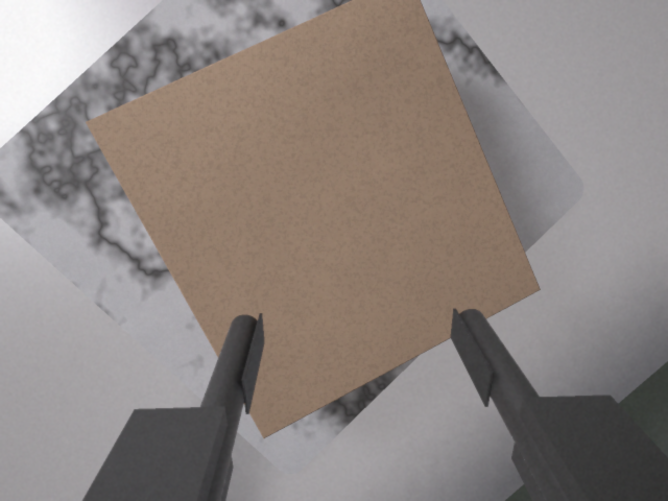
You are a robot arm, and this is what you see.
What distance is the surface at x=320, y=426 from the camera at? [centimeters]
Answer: 30 cm
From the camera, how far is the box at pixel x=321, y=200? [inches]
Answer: 8 in
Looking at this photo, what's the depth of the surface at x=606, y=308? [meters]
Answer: 0.33 m
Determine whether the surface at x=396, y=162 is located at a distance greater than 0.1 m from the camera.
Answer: Yes
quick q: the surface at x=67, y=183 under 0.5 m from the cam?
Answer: Yes
